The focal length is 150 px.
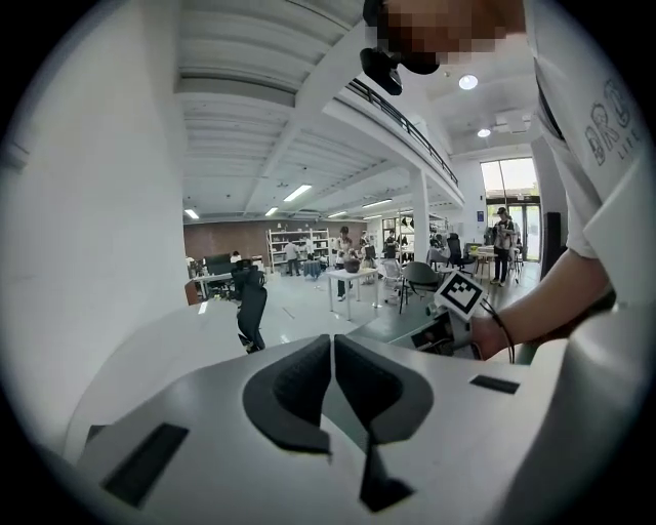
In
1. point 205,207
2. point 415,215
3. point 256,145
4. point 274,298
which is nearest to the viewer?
point 256,145

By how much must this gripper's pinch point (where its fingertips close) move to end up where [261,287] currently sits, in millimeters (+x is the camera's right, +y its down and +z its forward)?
(-608, 190, 1248)

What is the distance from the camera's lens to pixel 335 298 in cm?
339.0

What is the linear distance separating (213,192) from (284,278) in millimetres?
3597

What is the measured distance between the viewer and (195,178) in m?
2.36

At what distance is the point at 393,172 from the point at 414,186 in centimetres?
84.4

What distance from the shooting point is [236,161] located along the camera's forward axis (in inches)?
86.20

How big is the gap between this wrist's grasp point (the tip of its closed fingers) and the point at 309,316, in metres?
2.76

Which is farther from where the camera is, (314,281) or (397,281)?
(314,281)

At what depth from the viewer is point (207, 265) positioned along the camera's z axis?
9.988 ft

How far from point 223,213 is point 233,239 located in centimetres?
95.0

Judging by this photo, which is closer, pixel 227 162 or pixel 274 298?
pixel 227 162

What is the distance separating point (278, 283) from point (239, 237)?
84.13 inches

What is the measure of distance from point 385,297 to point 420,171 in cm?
267.7

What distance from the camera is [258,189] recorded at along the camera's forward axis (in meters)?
3.45

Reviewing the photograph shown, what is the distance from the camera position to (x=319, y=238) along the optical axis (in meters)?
5.19

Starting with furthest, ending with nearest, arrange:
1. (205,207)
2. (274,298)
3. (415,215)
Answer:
(205,207), (274,298), (415,215)

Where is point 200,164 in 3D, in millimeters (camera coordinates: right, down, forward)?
(-2180, -1677, 1959)

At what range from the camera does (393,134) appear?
5.984ft

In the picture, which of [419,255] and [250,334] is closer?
[250,334]

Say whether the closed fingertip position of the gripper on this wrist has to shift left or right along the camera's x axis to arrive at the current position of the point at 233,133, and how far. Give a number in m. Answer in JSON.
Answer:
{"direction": "left", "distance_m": 1.245}

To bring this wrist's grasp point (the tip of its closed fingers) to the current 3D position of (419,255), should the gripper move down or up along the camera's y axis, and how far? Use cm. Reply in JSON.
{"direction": "up", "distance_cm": 16.2}

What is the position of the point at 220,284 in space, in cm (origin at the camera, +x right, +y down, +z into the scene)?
(-278.4, 61.1, 358.6)

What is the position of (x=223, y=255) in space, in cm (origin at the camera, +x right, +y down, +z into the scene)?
(-246.2, -13.4, 330.9)

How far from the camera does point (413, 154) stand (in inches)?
86.93

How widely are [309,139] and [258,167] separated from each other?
1.21 m

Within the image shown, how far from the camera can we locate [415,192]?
101.27 inches
